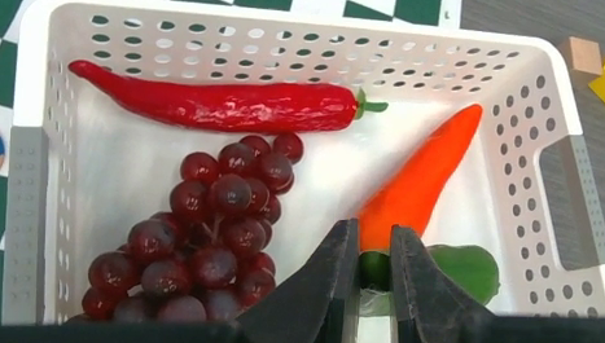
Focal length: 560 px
**Which one is farther, camera-wise: the point at x=549, y=5 or the point at x=275, y=95?**
point at x=549, y=5

**Estimate the distance from the camera to the point at x=235, y=193. Use cm.**
28.0

**Depth of the point at x=239, y=38 from the viewer in cm?**
30.2

**The point at x=575, y=285 to the point at x=275, y=95, how far in cm?**
21.3

